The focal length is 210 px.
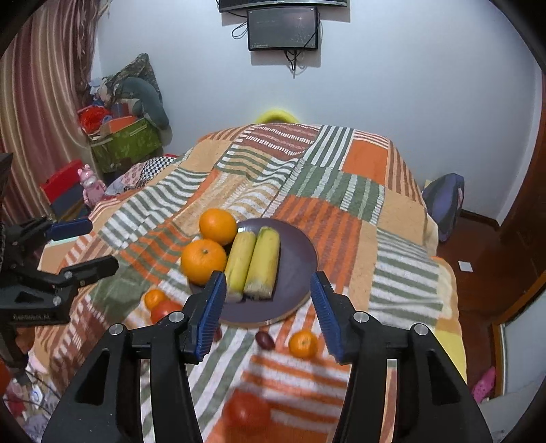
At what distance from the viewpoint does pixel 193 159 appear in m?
0.549

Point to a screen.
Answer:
[283, 29]

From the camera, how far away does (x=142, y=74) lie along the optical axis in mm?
1062

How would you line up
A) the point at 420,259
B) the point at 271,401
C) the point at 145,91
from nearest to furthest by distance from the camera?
1. the point at 271,401
2. the point at 420,259
3. the point at 145,91

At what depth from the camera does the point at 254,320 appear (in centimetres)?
23.9

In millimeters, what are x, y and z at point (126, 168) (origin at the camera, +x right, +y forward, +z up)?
(-826, 1014, 338)

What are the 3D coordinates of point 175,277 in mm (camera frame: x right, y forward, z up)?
(-142, 301, -80)

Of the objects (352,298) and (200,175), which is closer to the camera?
(352,298)

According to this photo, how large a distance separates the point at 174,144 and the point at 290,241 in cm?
161.7

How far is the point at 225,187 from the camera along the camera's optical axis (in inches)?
17.86

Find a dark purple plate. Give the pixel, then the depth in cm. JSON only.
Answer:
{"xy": [297, 258], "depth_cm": 30.8}

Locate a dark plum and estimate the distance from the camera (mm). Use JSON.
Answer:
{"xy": [265, 340], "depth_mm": 217}

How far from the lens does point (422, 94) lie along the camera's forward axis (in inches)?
32.00

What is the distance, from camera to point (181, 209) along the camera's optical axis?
0.433 meters

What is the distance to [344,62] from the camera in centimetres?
86.6

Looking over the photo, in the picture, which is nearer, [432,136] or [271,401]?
[271,401]

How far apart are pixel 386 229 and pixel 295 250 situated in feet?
0.712

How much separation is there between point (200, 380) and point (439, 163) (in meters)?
1.649

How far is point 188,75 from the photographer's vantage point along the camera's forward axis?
111.4 centimetres

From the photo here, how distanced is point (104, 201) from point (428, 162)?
169.2cm
